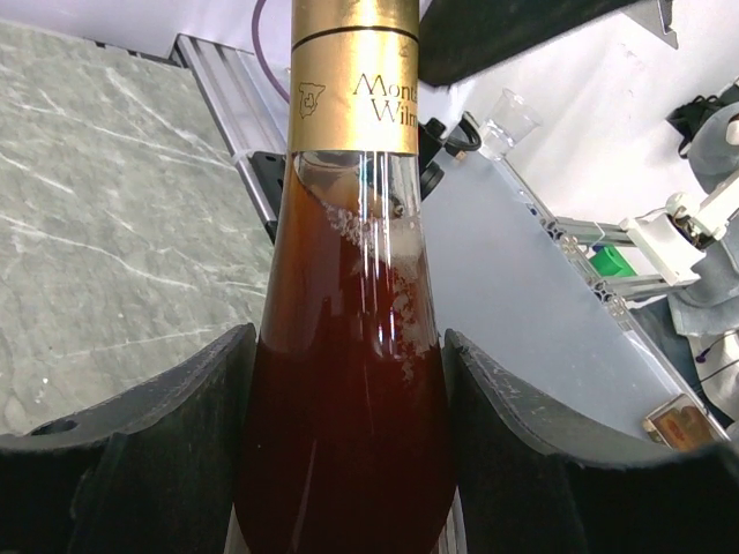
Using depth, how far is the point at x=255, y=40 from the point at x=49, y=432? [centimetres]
60.3

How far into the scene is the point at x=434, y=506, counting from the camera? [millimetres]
109

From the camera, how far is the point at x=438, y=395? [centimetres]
11.4

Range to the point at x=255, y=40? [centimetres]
58.8

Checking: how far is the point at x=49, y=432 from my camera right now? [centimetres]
7.3

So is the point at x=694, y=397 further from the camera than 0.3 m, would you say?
yes

